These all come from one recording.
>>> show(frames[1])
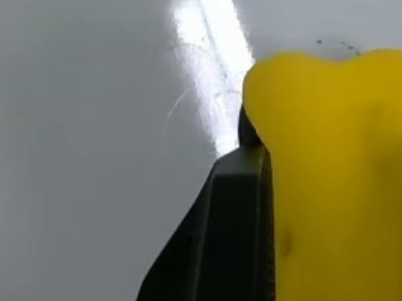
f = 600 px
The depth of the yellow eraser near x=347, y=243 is nine centimetres.
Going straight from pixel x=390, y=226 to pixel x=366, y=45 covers four centimetres.
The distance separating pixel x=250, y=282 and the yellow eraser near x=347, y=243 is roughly three centimetres.
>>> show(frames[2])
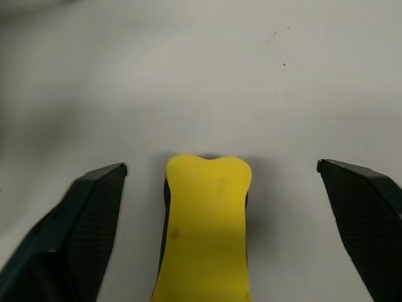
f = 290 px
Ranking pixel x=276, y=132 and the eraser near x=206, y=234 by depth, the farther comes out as pixel x=276, y=132.
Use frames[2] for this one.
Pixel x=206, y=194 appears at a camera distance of twelve centimetres.
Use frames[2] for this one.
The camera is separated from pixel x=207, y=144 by fifteen centimetres.
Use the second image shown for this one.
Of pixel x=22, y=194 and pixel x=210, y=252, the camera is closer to pixel x=210, y=252.
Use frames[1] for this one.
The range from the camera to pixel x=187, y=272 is seven centimetres.
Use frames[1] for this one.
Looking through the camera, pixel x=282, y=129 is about ten centimetres away.
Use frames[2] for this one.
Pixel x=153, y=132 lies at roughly fifteen centimetres from the camera.
